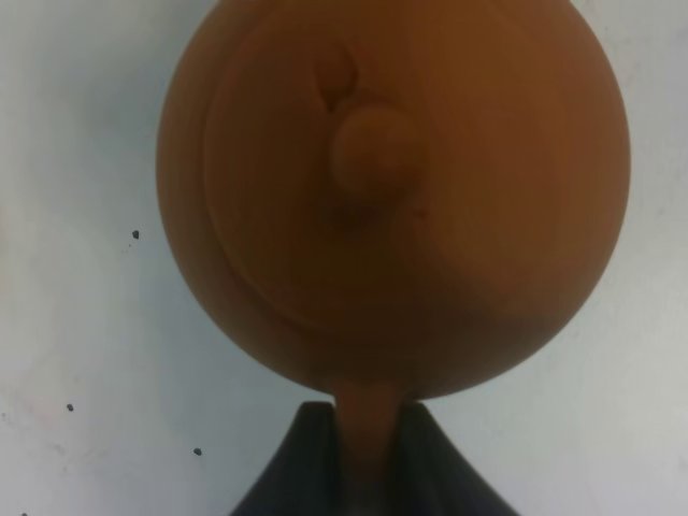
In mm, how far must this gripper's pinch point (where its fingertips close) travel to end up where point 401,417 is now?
14

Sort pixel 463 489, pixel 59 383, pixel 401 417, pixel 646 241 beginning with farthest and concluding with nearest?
pixel 59 383, pixel 646 241, pixel 401 417, pixel 463 489

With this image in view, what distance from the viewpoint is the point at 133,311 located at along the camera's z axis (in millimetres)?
258

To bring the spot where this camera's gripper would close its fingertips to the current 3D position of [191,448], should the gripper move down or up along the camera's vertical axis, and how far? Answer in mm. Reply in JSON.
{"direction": "down", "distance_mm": 46}

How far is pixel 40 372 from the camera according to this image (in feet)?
0.902

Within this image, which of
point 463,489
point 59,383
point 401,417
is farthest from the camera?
point 59,383

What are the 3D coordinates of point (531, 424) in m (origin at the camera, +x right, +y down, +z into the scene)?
(0.066, 0.059, 0.239)

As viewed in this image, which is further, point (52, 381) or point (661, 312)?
point (52, 381)

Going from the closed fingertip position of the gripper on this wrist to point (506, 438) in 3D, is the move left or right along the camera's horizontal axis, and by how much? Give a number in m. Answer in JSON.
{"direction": "right", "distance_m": 0.055}

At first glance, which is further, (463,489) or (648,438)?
(648,438)

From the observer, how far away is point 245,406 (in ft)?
0.840

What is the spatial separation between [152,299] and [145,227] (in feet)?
0.093

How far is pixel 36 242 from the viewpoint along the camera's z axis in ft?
0.852

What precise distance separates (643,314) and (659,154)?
0.174ft

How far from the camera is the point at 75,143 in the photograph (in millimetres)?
246

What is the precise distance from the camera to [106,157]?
0.245m

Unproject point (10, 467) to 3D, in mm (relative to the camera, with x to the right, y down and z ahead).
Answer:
(-150, 91, 291)

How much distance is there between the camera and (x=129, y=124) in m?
0.241

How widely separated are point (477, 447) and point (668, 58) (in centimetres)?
14.8

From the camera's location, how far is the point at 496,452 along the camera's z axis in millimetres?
246

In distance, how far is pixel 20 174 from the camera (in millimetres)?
254

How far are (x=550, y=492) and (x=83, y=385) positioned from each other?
0.623 ft

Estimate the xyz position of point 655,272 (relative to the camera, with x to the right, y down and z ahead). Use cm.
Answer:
(10.0, 0.3, 21.6)

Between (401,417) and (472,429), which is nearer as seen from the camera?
(401,417)

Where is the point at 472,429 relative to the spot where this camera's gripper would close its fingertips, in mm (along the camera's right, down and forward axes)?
(43, 33, 122)

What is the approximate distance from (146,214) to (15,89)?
67 mm
